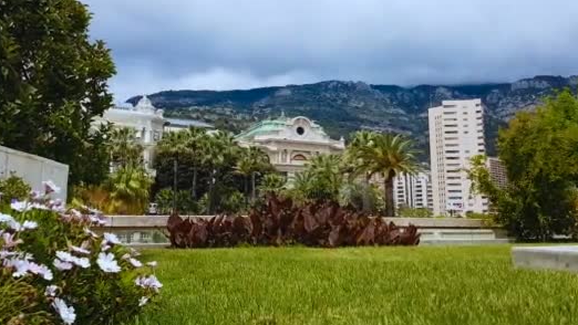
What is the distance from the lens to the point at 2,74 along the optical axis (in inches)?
397

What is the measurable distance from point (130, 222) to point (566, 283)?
1358cm

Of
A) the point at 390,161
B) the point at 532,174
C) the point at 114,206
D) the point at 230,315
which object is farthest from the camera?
the point at 390,161

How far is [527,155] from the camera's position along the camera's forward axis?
83.9ft

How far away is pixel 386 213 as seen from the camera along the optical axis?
55.0m

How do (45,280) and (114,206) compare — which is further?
(114,206)

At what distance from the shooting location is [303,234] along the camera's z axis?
49.3ft

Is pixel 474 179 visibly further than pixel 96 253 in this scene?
Yes

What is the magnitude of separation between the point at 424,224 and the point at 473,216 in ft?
32.8

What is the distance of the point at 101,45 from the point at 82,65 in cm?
84

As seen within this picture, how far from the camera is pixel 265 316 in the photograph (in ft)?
13.8

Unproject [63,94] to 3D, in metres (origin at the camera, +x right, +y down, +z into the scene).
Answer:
(-3.98, -1.20, 11.48)

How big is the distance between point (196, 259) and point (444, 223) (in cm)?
1541

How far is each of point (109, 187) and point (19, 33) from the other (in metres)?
38.1

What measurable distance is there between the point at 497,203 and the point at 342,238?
12926 mm

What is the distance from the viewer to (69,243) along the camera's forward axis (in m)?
3.73

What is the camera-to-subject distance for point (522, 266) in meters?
7.77

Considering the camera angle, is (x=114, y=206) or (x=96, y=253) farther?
(x=114, y=206)

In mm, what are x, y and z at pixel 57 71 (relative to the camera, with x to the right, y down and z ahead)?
(-4000, -1575, 11229)

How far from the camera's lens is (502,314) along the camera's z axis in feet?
12.1

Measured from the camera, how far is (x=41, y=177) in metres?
9.48

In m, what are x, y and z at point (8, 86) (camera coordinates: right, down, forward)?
(-4.49, -1.21, 10.44)

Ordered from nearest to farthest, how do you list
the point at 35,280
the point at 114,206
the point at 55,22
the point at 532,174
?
the point at 35,280 → the point at 55,22 → the point at 532,174 → the point at 114,206
